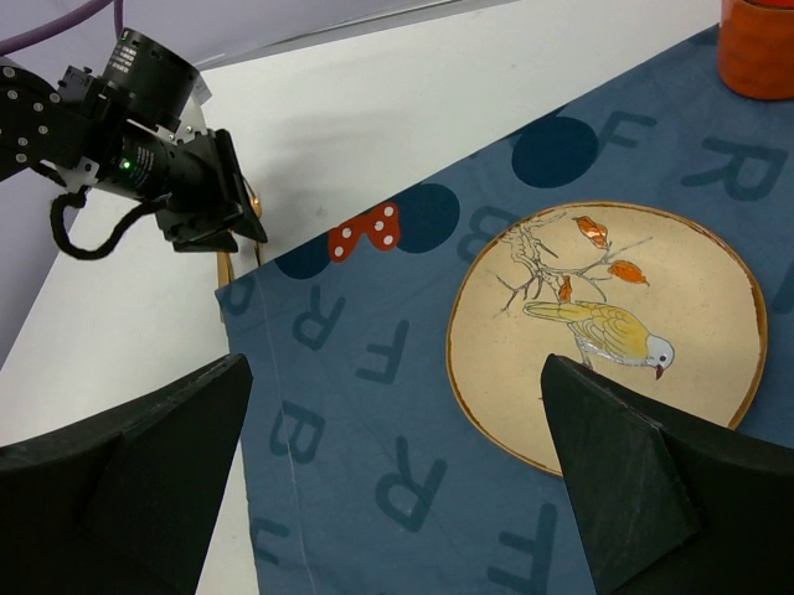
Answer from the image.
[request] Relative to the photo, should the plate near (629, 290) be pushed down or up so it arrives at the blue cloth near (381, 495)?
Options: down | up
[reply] down
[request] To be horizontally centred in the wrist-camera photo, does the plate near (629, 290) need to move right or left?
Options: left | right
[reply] left
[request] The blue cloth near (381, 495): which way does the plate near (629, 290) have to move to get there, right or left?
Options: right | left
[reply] left
